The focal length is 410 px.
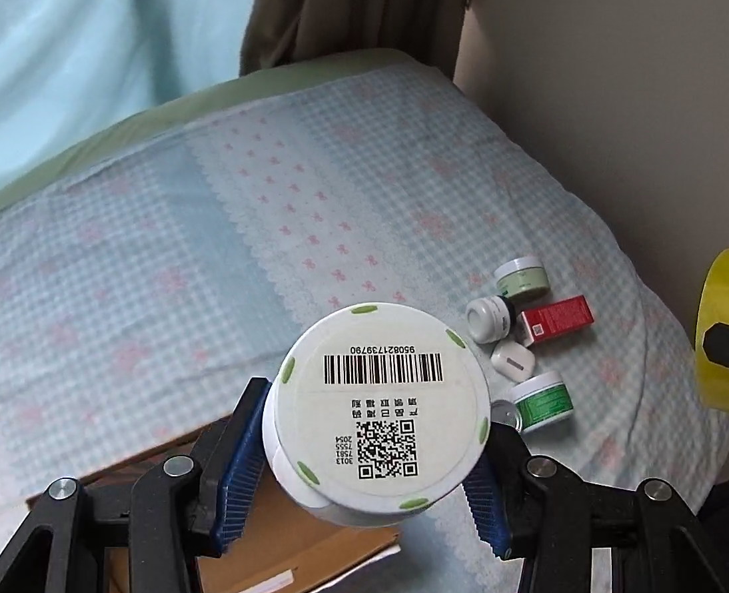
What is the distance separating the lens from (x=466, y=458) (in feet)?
0.251

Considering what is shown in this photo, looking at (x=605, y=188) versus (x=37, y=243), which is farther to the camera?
(x=605, y=188)

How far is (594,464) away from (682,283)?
47.6 centimetres

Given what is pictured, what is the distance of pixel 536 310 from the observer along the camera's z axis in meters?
0.491

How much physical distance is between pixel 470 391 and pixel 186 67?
3.215 ft

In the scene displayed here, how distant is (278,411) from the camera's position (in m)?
0.078

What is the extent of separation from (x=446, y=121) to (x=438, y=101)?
0.060 metres

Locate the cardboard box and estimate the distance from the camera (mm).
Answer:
[288, 571], 318 mm

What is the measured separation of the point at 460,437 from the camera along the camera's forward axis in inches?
3.10

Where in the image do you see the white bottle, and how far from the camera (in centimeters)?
(378, 411), 8.0 centimeters

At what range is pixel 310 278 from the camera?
19.94 inches

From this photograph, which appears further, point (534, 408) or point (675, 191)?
point (675, 191)

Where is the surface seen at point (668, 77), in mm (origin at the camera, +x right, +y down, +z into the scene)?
(524, -372, 484)

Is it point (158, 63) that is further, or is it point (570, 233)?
point (158, 63)

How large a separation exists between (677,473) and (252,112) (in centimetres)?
88.1

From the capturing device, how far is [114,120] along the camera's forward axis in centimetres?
75.7

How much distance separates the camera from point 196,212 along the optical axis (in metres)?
0.526

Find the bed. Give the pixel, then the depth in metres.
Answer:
(108, 277), 0.465 metres

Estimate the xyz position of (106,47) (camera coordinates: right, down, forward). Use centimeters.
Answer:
(-53.0, -50.6, 60.2)

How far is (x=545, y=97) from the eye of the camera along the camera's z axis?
737 mm
